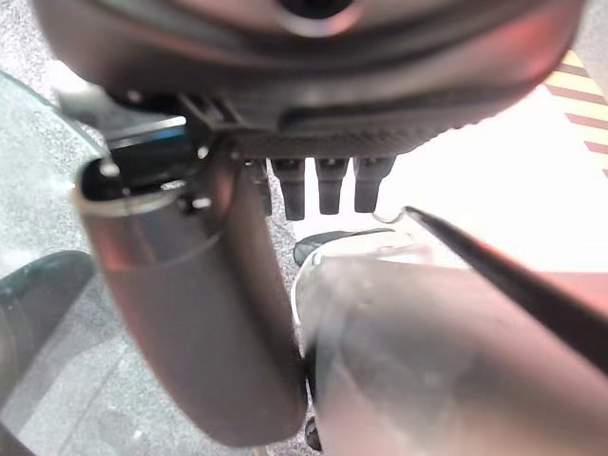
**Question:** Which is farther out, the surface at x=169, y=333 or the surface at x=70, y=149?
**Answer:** surface at x=70, y=149

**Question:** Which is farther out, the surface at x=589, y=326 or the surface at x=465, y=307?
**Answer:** surface at x=465, y=307

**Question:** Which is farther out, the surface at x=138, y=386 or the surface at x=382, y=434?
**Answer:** surface at x=138, y=386

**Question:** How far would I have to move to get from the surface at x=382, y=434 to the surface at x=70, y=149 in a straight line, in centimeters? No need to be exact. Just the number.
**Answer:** 64

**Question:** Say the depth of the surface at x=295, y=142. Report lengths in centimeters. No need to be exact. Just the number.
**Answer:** 7

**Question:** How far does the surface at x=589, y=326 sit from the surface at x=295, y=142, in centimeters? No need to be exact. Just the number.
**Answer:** 9

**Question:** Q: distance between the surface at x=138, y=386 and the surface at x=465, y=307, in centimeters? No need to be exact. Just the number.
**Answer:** 58

